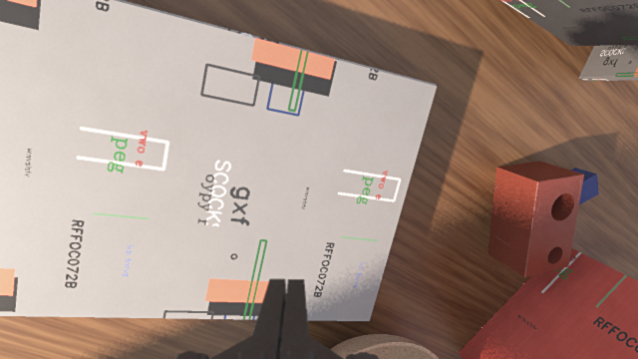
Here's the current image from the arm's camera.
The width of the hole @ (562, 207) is 2.1 cm.
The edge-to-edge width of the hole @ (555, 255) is 1.4 cm.
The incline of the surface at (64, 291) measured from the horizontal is 0 degrees.
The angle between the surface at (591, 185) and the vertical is 90 degrees.
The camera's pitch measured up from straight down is 25 degrees.
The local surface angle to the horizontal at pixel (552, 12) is 90 degrees.
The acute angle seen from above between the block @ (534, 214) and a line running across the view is 88 degrees.
